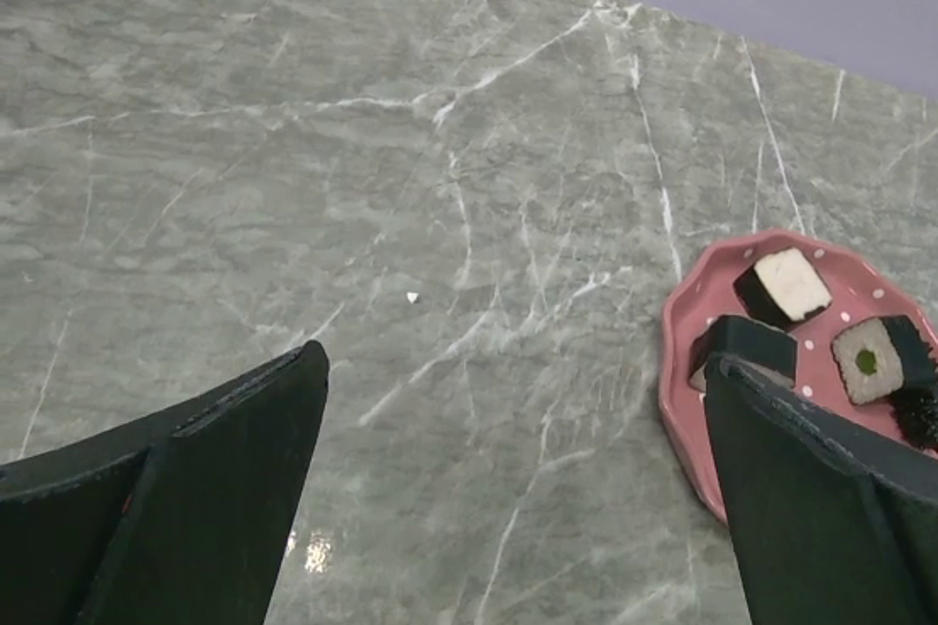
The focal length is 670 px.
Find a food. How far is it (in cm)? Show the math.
Pixel: (781, 290)
Endpoints: (761, 257), (801, 322)
Size in the image = √((801 - 761)² + (322 - 257)²) = 76 px
Physical size ≈ 4.1 cm
Depth = focal length × physical size / size in the image = 670 × 4.1 / 76 = 36.1 cm
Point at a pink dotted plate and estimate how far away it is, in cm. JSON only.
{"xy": [864, 293], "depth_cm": 39.8}
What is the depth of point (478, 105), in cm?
39.0
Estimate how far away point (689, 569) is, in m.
0.303
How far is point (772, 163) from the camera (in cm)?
44.8
